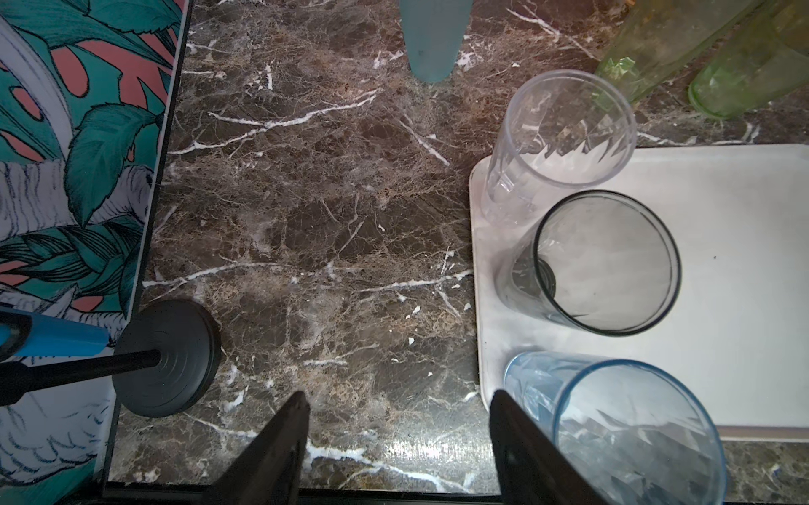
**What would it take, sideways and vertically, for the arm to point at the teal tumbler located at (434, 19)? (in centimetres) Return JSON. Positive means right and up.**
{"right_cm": 3.8, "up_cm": 14.9}

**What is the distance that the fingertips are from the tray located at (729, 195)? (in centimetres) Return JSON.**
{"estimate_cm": 42.9}

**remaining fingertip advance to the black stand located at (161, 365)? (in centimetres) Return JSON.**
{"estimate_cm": 14.7}

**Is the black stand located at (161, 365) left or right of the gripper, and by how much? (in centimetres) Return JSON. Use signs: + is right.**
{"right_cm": -24.3}

